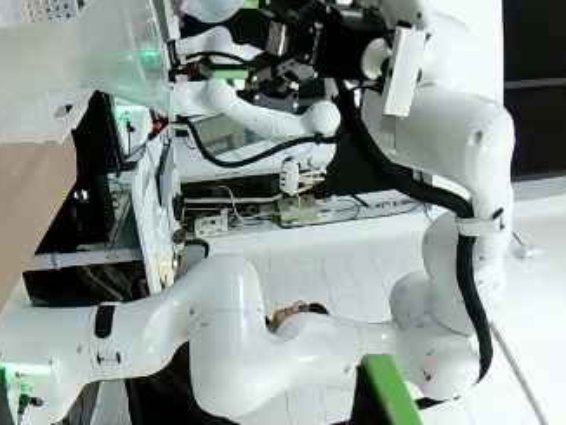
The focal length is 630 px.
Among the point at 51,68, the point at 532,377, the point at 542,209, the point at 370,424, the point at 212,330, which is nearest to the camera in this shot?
the point at 370,424

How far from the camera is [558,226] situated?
181.69 inches

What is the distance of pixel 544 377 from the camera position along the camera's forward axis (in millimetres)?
3285

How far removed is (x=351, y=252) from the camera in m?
4.63

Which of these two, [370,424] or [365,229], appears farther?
[365,229]

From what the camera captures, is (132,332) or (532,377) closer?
(132,332)

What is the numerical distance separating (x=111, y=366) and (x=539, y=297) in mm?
3640

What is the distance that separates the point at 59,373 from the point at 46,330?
0.07m

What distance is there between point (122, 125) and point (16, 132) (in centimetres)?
128.9

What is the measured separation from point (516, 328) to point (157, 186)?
8.193 feet

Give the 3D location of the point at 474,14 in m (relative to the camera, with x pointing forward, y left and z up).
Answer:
(4.191, -1.395, 1.379)

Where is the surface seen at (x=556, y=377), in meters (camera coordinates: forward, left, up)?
(3.282, -1.579, -0.925)

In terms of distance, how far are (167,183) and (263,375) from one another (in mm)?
1800

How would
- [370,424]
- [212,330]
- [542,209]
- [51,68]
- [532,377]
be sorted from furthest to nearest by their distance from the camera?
[542,209] > [532,377] > [212,330] > [51,68] > [370,424]

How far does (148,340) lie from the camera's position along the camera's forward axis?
841 millimetres

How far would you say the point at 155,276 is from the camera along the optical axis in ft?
6.79

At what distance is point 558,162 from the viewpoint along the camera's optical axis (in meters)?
5.01

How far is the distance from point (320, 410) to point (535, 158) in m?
2.99

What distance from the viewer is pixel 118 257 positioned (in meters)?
2.03

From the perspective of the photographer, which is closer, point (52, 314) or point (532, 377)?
point (52, 314)

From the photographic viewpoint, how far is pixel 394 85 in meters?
0.52

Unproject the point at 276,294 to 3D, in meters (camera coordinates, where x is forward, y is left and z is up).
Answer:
(4.264, 0.035, -0.555)

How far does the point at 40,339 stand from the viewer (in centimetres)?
82.0
